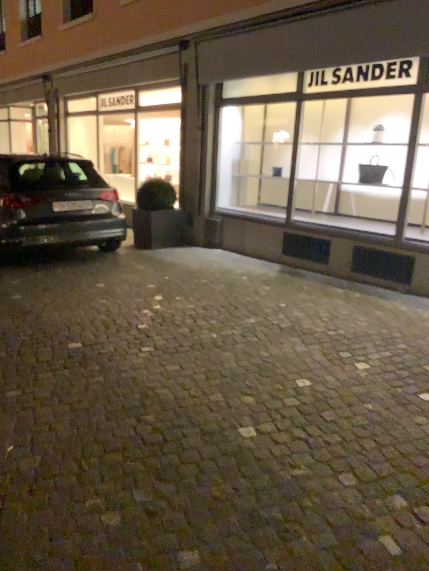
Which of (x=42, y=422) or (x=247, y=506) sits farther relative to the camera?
(x=42, y=422)

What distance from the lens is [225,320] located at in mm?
4223

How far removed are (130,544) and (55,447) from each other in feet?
2.55

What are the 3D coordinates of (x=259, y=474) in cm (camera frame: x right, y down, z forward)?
(20, 86, 223)

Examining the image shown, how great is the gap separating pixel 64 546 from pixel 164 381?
138cm

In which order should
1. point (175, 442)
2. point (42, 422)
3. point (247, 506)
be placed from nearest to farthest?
point (247, 506)
point (175, 442)
point (42, 422)

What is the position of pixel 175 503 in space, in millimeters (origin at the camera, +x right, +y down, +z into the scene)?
(-162, 908, 2030)

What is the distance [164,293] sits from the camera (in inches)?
196

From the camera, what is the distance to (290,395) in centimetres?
295

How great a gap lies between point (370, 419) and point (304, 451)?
1.69 feet

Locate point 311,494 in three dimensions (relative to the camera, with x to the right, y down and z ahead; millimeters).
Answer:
(415, 899, 2097)

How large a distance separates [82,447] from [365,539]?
53.5 inches

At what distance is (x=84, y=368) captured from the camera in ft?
10.8

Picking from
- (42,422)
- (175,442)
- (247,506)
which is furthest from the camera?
(42,422)

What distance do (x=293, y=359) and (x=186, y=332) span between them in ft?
3.09

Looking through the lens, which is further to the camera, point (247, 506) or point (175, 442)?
point (175, 442)

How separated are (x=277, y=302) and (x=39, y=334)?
216cm

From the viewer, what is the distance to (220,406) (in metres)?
2.82

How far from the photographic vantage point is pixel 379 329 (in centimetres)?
403

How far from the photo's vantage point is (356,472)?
2247 millimetres

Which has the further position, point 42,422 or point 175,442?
point 42,422

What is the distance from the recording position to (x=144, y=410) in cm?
276

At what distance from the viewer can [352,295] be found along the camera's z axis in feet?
16.1
